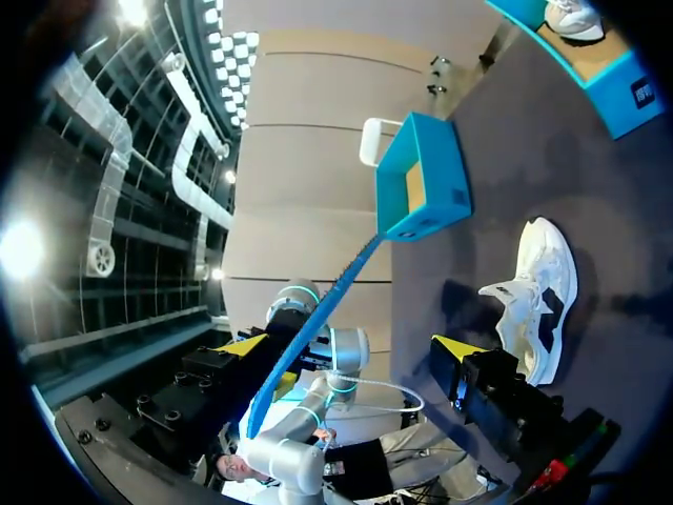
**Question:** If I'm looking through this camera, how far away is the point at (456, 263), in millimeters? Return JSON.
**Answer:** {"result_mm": 558}

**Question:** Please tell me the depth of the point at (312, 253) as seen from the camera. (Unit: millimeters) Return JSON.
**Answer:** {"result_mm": 1797}

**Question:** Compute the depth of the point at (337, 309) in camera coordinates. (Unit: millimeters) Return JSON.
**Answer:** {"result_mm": 1837}

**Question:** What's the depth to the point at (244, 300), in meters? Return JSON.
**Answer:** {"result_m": 1.669}

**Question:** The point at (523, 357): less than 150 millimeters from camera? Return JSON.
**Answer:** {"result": false}

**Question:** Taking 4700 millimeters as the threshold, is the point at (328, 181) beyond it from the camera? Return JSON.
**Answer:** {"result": false}

